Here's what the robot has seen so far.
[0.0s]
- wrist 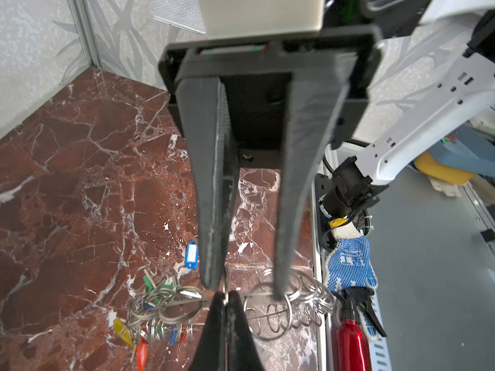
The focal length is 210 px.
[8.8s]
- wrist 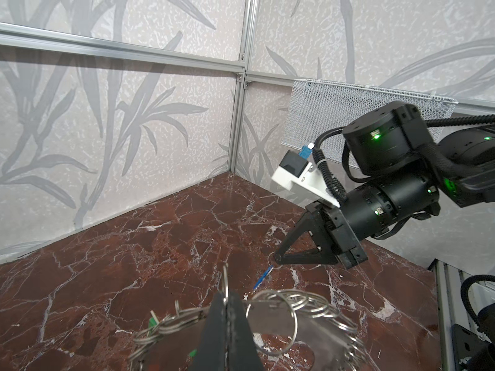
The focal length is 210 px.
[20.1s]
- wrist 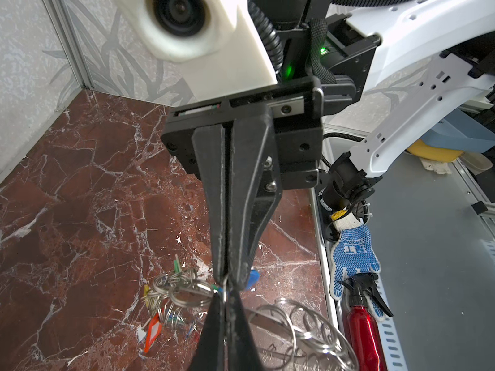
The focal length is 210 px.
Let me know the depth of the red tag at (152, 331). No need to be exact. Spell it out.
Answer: Thirty-three centimetres.
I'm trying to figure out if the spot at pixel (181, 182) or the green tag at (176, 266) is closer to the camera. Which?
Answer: The green tag at (176, 266).
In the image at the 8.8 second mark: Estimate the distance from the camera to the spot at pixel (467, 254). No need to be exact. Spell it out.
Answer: Sixty centimetres.
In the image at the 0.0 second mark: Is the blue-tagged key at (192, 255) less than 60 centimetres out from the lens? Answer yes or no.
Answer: Yes.
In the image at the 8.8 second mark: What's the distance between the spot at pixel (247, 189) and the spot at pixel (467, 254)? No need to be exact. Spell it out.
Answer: Sixty-two centimetres.
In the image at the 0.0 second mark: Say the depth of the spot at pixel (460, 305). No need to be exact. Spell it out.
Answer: Fifty centimetres.
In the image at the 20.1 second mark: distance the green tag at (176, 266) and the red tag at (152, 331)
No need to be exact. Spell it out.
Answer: Ten centimetres.
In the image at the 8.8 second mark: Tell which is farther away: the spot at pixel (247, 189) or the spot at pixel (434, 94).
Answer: The spot at pixel (247, 189).
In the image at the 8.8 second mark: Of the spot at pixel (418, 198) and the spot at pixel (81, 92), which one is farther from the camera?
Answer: The spot at pixel (81, 92).
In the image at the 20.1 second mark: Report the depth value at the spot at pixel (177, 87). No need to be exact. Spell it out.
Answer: Sixty-six centimetres.
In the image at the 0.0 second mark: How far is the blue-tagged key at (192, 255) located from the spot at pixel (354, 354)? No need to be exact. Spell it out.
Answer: Thirty-one centimetres.
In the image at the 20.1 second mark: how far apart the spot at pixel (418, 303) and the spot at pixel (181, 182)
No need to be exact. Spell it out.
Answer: Fifty-seven centimetres.
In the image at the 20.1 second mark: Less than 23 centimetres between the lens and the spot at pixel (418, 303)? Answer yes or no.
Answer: No.
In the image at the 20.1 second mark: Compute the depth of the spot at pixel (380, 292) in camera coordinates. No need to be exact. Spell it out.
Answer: Forty-seven centimetres.
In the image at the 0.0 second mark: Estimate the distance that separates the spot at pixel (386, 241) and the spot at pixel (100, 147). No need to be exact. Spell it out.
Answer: Seventy-one centimetres.
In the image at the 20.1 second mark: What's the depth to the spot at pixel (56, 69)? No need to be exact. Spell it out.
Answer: Fifty-four centimetres.
